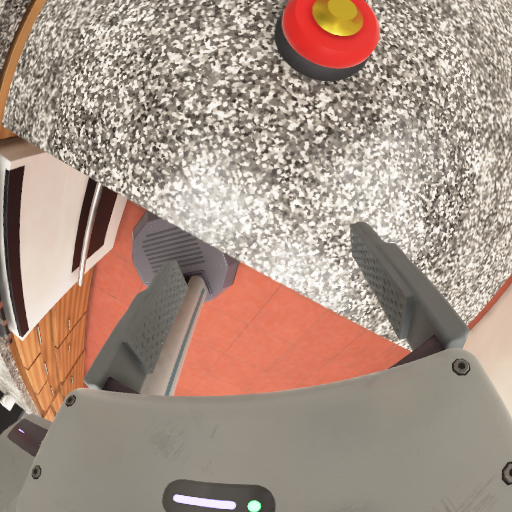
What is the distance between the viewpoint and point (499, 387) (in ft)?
3.466

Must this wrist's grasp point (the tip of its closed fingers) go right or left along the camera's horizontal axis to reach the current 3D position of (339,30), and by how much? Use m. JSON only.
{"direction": "right", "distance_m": 0.063}

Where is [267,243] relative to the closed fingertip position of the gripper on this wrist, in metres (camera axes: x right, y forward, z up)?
(0.010, 0.158, 0.017)

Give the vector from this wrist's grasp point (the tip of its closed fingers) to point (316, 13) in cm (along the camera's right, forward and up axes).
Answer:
(4.5, -1.6, 19.8)

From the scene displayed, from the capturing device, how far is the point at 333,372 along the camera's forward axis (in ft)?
5.880

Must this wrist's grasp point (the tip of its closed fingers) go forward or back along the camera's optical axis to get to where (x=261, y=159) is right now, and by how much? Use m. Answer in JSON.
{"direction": "forward", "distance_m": 0.111}

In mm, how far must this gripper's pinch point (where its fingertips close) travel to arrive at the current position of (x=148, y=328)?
75

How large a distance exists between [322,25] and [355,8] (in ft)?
0.108

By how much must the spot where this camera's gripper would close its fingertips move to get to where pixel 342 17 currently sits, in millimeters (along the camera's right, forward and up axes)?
(63, -24, 186)

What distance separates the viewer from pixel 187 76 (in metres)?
0.214

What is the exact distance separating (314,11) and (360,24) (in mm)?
40

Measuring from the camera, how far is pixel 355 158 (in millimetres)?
250

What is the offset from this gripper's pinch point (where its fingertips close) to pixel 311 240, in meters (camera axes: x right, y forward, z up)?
(0.063, 0.153, 0.021)

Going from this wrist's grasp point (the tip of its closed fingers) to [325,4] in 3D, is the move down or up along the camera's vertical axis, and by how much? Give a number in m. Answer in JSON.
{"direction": "up", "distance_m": 0.200}

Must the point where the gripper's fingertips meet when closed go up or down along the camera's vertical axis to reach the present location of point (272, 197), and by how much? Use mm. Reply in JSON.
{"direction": "up", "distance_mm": 68}

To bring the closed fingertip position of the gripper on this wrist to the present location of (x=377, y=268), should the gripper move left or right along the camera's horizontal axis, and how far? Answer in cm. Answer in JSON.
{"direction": "right", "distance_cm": 4.8}

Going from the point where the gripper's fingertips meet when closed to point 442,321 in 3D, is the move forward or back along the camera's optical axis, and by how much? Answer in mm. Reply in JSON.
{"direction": "back", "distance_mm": 89}

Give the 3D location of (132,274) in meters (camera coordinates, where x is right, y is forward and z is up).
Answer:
(-0.773, 1.431, -0.116)

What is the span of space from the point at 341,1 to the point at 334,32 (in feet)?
0.100

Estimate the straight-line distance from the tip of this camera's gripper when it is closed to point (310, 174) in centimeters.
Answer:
15.8
